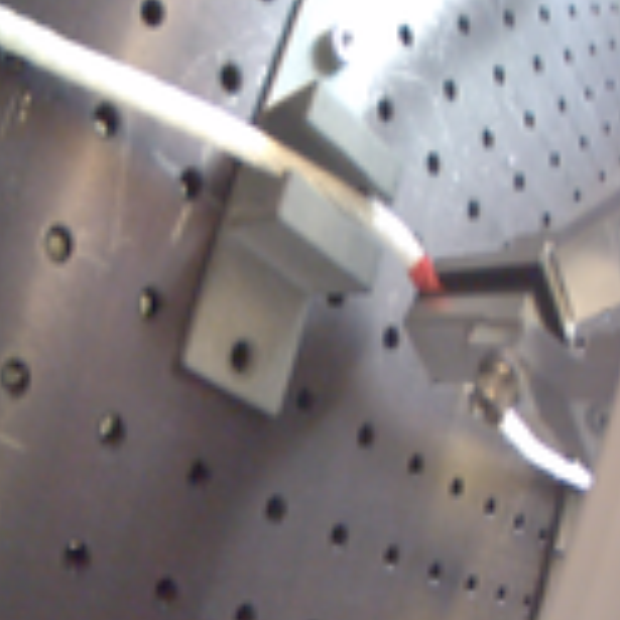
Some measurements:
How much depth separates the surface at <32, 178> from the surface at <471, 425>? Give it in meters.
~0.086 m
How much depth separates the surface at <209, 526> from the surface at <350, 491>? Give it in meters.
~0.027 m
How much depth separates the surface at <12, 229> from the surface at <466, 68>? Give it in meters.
~0.084 m
